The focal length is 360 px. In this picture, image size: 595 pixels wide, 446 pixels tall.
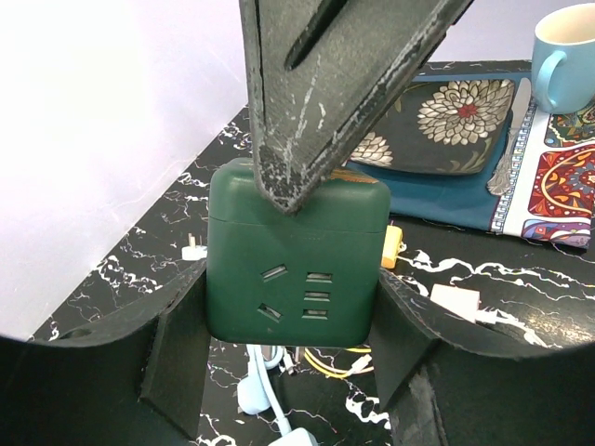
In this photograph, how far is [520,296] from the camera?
350 mm

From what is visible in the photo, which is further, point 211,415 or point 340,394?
point 211,415

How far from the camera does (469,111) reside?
0.516 meters

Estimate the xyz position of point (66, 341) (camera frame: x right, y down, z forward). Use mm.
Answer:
(-44, 22, 68)

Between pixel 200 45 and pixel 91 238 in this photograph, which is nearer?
pixel 91 238

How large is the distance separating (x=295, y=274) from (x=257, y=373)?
11.71 inches

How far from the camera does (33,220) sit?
54.2 cm

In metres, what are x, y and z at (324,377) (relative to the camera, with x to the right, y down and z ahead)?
(0.027, 0.155, 0.370)

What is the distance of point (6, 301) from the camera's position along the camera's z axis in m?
0.541

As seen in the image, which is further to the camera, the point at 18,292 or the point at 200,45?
the point at 200,45

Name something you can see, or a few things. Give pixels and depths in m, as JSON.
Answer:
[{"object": "cube", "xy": [296, 265], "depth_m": 0.112}, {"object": "cup", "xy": [566, 47], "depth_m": 0.394}]

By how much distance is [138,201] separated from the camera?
669mm

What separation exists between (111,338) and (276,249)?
0.173 ft

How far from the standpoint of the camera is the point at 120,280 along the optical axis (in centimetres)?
58.3

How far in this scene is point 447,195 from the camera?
44.7 centimetres

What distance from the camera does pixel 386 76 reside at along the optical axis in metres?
0.081

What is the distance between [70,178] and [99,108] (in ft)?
0.400

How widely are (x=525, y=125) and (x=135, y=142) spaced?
610 millimetres
